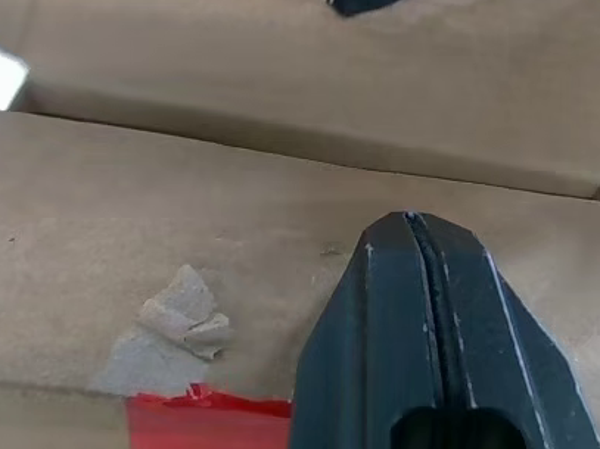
Q1. Is it the surface at (260, 252) or the surface at (568, 189) that's farther from the camera?
A1. surface at (568, 189)

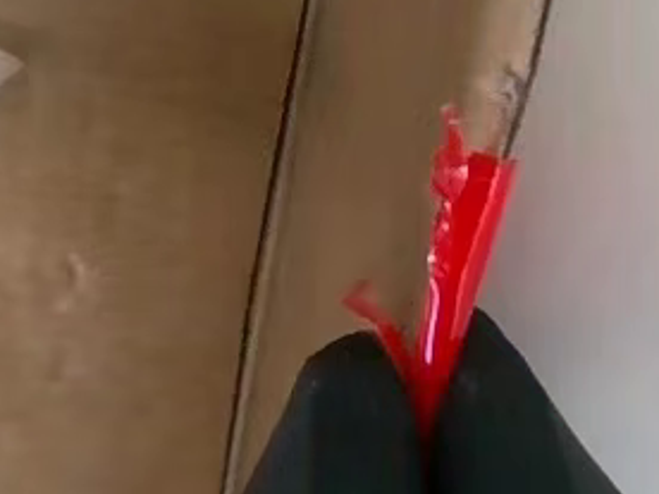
Q2. Is it the surface at (22, 77) or the surface at (256, 359) that's farther from the camera?
A2. surface at (256, 359)

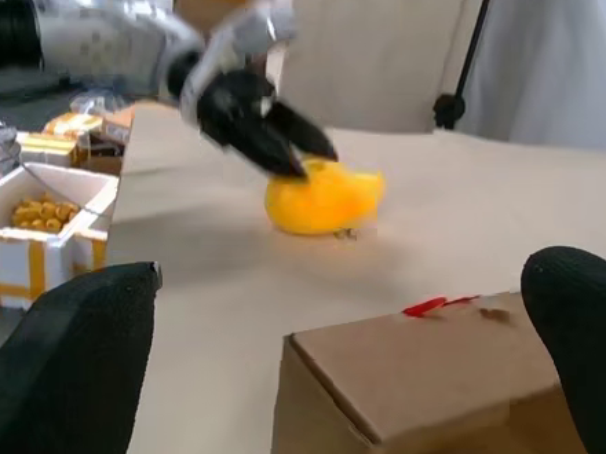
Q3. Is it the surface at (357, 403) or the surface at (371, 178) that's farther from the camera?
A3. surface at (371, 178)

